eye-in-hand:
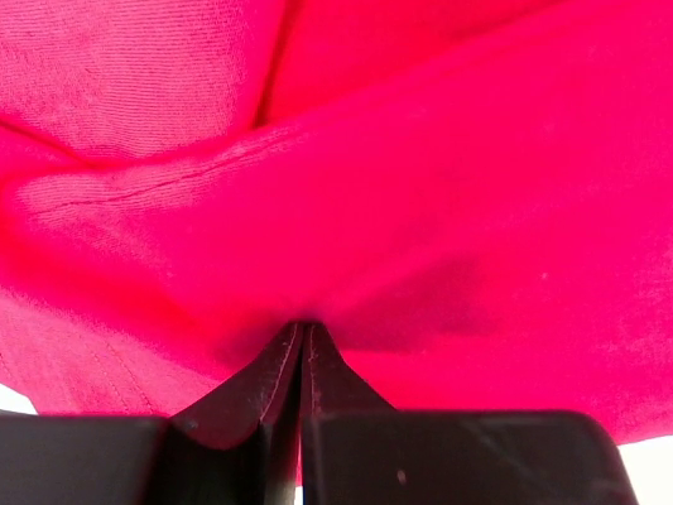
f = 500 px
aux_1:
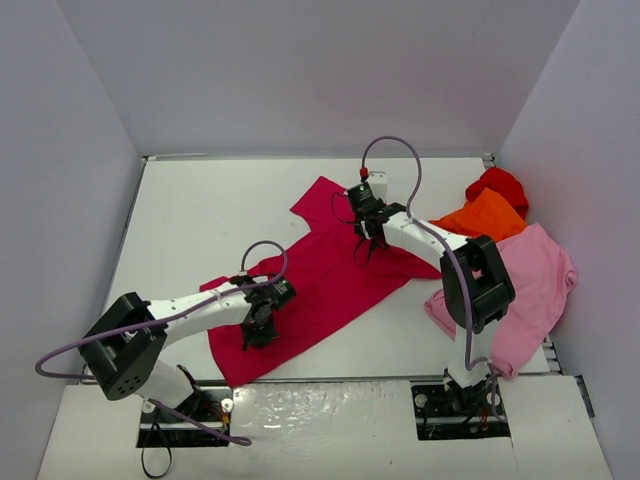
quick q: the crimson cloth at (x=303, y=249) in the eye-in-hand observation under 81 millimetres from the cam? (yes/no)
No
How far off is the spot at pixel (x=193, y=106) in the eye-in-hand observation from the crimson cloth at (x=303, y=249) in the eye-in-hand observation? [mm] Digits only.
44
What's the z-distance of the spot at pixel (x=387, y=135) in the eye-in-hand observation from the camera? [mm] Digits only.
113
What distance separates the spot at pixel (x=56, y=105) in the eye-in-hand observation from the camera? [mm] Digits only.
119
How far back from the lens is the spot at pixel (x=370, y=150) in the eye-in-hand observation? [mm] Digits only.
115
